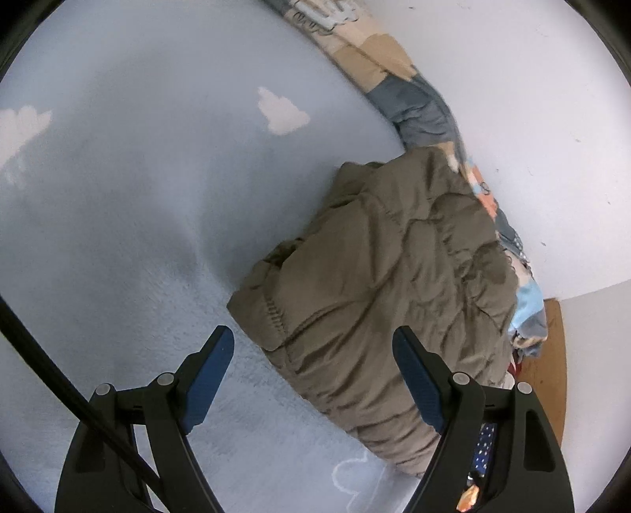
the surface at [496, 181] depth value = 77.7 centimeters
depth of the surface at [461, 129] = 72.5 centimeters
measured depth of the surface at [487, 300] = 22.5 centimeters
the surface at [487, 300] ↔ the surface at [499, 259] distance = 5.3 centimeters
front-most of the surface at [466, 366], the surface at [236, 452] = the surface at [236, 452]
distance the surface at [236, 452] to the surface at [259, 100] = 34.8 centimeters
